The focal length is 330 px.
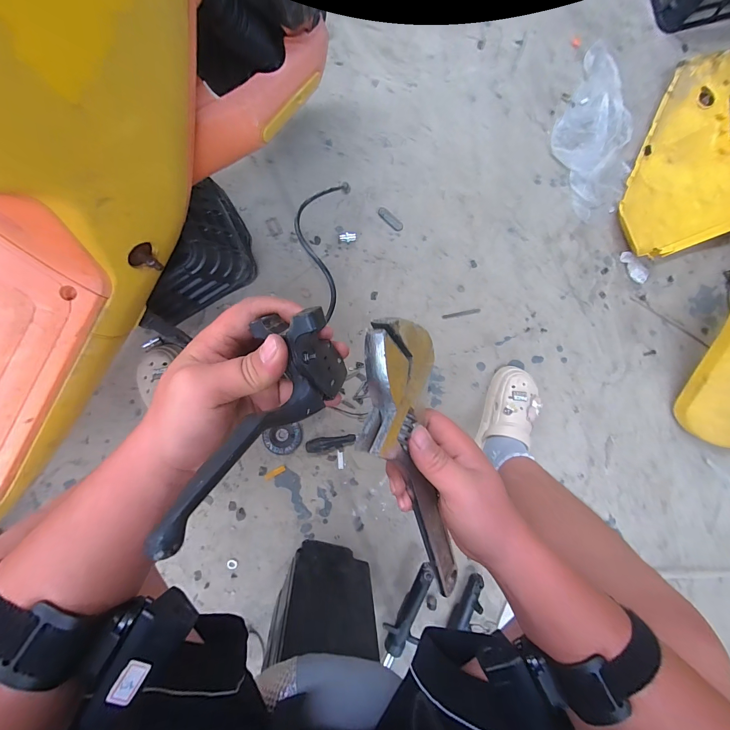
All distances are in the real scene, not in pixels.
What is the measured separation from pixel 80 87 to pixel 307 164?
1.905 ft

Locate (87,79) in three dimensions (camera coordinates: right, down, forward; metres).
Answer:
(-0.227, -0.234, 0.269)

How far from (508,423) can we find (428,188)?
23.07 inches

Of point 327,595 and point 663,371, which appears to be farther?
point 663,371

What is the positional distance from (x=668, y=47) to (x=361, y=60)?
76.0 centimetres

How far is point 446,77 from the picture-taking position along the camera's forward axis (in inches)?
31.33

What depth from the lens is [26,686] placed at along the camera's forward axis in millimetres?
179

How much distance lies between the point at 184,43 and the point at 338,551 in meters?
0.83

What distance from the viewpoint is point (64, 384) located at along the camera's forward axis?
46.6 cm

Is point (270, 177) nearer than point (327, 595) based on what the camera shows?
No

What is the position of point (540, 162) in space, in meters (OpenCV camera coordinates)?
(0.432, -0.497, 0.808)

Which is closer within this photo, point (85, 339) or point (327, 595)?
point (85, 339)

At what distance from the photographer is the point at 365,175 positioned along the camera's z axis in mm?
780

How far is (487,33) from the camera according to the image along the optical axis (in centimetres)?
81.2

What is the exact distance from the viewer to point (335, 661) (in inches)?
17.65

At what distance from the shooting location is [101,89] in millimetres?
280

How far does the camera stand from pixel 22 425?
45.7 cm

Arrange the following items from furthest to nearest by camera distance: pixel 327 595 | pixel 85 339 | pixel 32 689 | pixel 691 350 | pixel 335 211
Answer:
pixel 691 350
pixel 335 211
pixel 327 595
pixel 85 339
pixel 32 689

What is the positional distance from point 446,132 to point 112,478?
0.94m

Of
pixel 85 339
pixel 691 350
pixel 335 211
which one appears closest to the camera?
pixel 85 339

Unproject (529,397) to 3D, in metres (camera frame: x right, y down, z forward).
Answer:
(0.368, 0.073, 0.736)

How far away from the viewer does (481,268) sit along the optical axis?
2.629 feet

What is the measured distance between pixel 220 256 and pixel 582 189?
2.828 ft
